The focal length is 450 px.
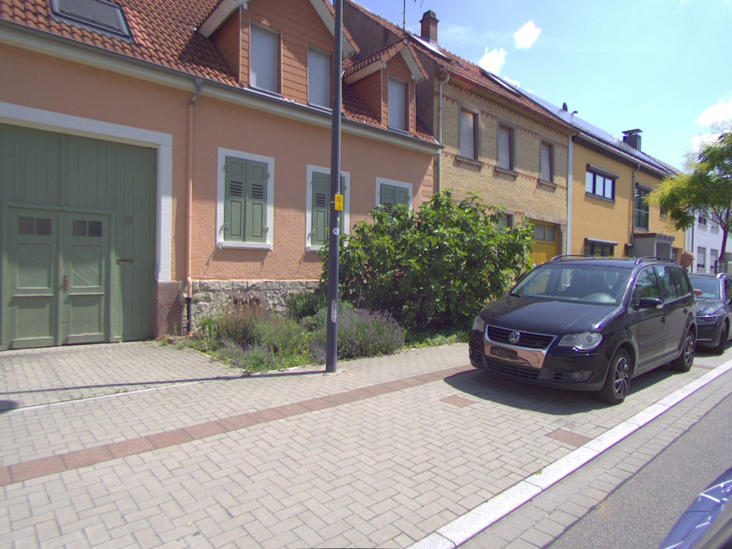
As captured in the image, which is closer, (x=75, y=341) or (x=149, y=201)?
(x=75, y=341)

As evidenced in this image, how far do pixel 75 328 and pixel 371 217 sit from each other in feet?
22.0

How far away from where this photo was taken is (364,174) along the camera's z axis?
11.3m

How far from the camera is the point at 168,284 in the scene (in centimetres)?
822

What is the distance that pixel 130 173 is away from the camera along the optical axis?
7953 millimetres

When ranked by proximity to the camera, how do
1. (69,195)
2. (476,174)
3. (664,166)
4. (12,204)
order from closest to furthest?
(12,204)
(69,195)
(476,174)
(664,166)

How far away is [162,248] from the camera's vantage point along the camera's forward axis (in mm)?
8144

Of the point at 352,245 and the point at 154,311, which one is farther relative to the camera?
the point at 352,245

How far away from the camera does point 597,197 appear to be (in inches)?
798

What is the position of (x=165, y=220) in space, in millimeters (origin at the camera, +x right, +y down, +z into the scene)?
(-3684, -956, 8209)

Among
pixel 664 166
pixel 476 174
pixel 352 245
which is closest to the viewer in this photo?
pixel 352 245

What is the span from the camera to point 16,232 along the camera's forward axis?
22.7ft

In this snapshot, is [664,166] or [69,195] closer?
[69,195]

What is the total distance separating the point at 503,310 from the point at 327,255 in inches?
186

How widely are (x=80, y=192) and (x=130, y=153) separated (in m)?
1.09

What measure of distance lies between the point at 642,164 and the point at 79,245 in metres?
24.5

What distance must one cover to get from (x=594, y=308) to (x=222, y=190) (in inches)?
270

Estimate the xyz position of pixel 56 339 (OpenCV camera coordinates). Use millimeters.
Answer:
(-5084, 1030, 7282)

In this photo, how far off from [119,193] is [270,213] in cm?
291

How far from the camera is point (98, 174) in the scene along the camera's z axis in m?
7.65

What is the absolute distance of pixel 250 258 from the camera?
9372mm

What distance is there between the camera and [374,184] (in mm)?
11565

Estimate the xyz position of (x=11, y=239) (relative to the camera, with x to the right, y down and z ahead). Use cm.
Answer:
(-554, -53, 689)
